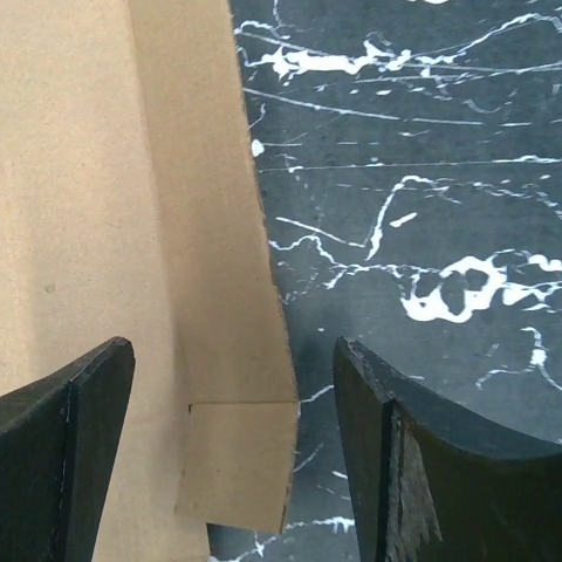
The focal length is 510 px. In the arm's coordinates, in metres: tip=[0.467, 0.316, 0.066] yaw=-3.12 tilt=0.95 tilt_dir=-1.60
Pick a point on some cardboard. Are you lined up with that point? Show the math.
Cardboard: at (11, 204)
Spot straight below the gripper: (225, 341)
Error right in the image ~ -0.082 m
Error up in the image ~ 0.053 m
Image right, in the arm's axes = (cos(yaw), sin(yaw)) = (cos(-3.12), sin(-3.12)) = (-1.000, -0.022)
Image up, in the arm's axes = (-sin(yaw), cos(yaw)) = (0.022, -1.000)
Move = error right * image right + error up * image up = -0.082 * (-1.000, -0.022) + 0.053 * (0.022, -1.000) = (0.083, -0.051) m
Goal = tip + move = (0.467, 0.316) + (0.083, -0.051) = (0.550, 0.265) m
Distance to move = sqrt(0.083**2 + (-0.051)**2) = 0.097 m
Lined up (within 0.02 m)? 0.097 >= 0.02, so no
